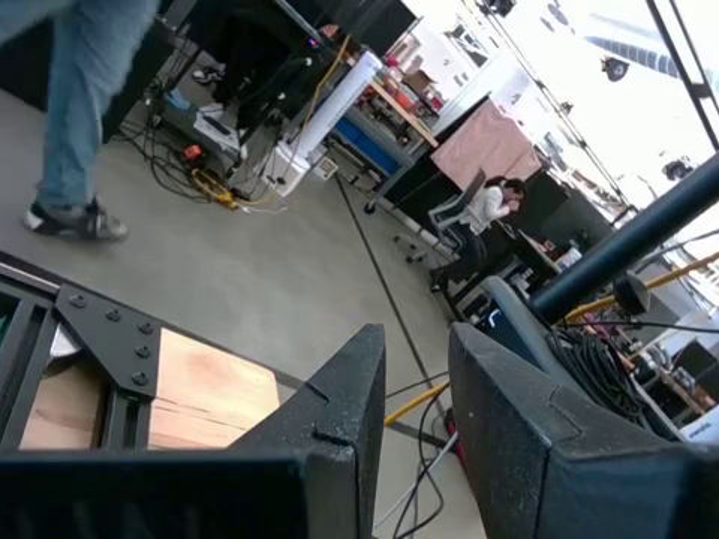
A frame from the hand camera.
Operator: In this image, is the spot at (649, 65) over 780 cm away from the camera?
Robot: no
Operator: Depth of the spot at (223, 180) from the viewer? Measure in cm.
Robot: The depth is 276.8 cm.
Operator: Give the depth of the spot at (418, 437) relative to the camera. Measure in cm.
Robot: Approximately 224.6 cm.
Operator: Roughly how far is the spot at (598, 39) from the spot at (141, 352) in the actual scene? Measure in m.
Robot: They're about 4.832 m apart.
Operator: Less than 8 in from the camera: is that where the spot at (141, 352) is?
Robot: no
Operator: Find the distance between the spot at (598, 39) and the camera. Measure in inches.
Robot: Approximately 160.3 in.
